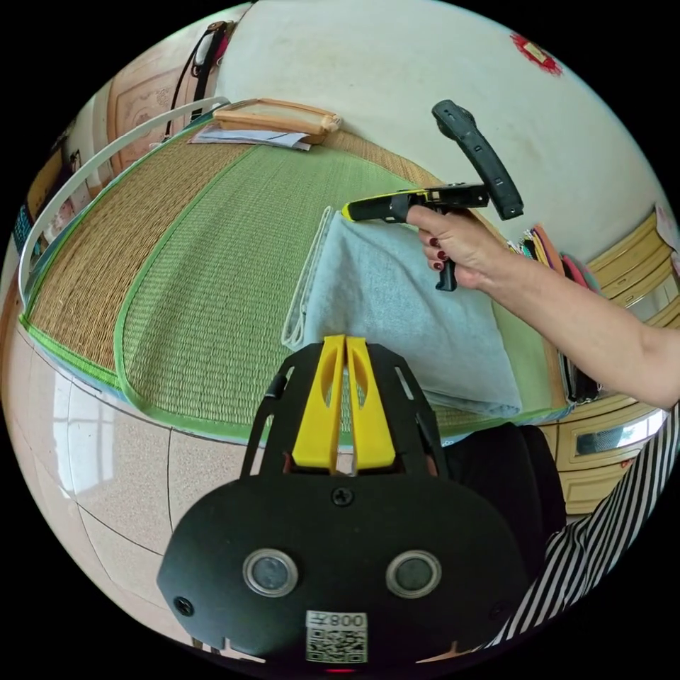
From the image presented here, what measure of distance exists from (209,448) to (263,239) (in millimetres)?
588

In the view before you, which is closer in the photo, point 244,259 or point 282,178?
point 244,259

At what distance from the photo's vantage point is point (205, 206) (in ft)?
0.53

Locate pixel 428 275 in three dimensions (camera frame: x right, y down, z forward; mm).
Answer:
(109, -92, 233)

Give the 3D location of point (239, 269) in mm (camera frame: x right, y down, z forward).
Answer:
(-94, -70, 159)

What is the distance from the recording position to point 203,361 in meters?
0.13

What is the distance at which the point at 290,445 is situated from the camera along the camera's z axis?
65 mm

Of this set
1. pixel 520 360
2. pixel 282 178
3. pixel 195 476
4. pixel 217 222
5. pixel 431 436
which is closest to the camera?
pixel 431 436

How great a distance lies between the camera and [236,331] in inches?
5.62

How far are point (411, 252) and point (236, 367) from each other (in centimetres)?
23.5

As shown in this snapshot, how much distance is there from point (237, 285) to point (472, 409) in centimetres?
28.1

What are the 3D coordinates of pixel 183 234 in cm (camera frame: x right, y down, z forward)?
(-16.2, -11.5, 14.4)

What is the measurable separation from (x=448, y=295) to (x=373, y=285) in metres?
0.11

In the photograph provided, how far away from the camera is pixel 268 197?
0.20 meters

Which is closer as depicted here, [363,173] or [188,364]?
[188,364]

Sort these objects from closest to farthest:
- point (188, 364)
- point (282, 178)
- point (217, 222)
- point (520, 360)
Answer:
point (188, 364) → point (217, 222) → point (282, 178) → point (520, 360)

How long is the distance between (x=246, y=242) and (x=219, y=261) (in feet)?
0.11

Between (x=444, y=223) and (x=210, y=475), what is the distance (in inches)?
29.77

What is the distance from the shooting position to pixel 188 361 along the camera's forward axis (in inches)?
4.75

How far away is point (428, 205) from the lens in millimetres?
161

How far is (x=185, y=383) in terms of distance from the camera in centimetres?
11.5

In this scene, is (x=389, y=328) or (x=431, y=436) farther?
(x=389, y=328)

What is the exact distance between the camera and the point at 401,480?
50 millimetres
